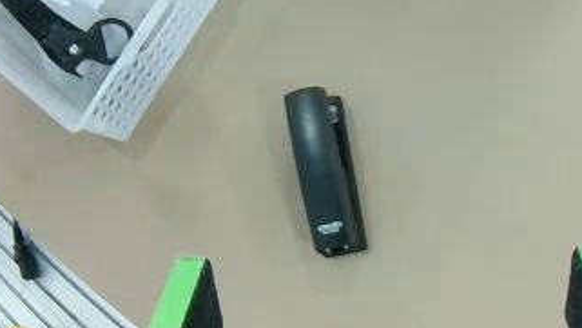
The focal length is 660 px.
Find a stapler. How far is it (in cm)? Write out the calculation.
Location: (323, 171)
Edge pixels: (311, 88), (339, 254)
Size in the image = √((339 - 311)² + (254 - 88)²) = 168 px
True size ≈ 11.5 cm
Depth = focal length · true size / size in the image = 660 · 11.5 / 168 = 45.2 cm
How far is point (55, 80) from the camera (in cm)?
56.6
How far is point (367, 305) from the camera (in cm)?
44.4
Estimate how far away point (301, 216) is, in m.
0.476
